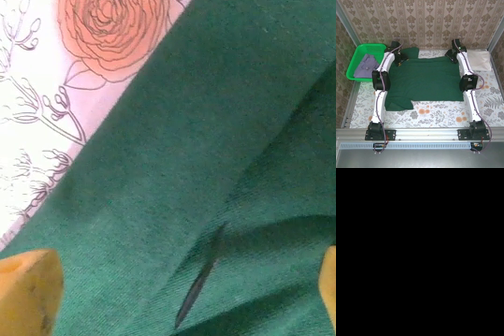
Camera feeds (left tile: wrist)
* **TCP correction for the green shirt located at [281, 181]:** 21 millimeters to the right, then 21 millimeters up
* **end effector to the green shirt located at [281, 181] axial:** 6 millimeters
